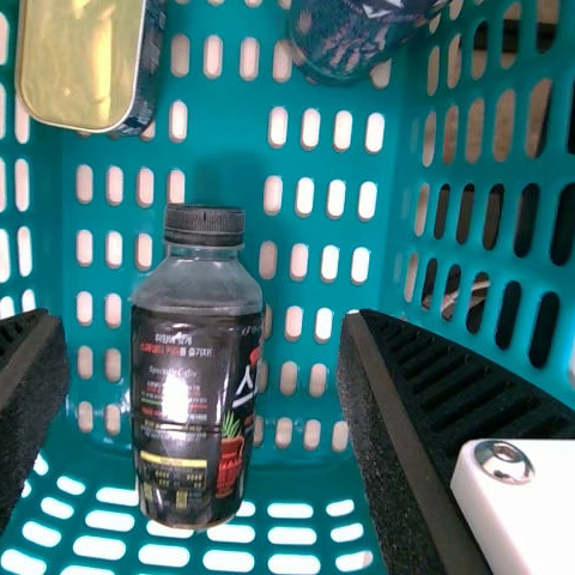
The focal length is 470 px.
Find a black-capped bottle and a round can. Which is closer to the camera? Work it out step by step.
Black-capped bottle: pixel (192, 397), depth: about 21.7 cm
Round can: pixel (349, 37), depth: about 17.5 cm
Depths: 17.5 < 21.7
Closer to the camera: round can
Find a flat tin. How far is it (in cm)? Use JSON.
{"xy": [82, 62], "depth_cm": 21.0}
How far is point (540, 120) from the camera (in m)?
0.156
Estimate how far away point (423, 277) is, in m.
0.227
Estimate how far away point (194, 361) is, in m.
0.214
